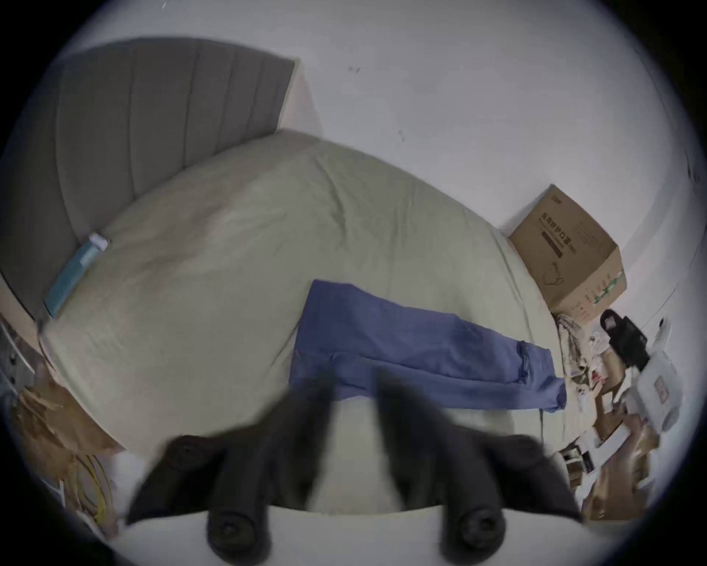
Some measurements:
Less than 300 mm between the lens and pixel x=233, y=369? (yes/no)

Yes.

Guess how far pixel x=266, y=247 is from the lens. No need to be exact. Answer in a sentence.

From where the picture was taken, pixel x=266, y=247 is about 302 mm away.

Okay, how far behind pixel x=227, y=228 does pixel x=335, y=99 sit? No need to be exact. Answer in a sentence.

Along the optical axis, pixel x=335, y=99 lies beyond pixel x=227, y=228 by 415 mm.

